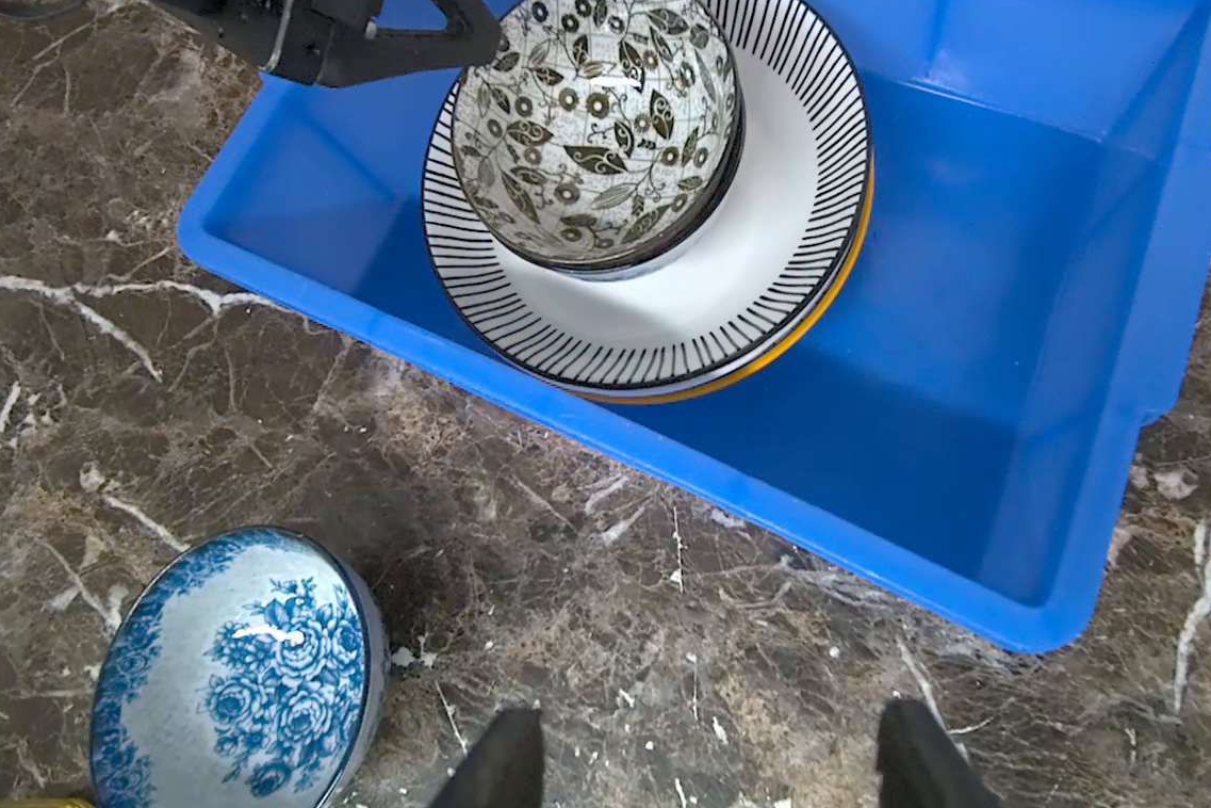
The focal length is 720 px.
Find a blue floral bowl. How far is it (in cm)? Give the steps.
Position in the image: (239, 701)
Opposite edges: (127, 617), (333, 793)
Apparent span = √((333 - 127)² + (793 - 617)²) = 271 px
Physical span ≈ 10.8 cm
Distance from the camera = focal length × physical span / apparent span = 720 × 10.8 / 271 = 28.7 cm
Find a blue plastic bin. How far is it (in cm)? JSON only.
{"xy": [928, 449], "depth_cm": 31.6}
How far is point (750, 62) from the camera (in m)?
0.35
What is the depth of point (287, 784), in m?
0.30
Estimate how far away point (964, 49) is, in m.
0.34
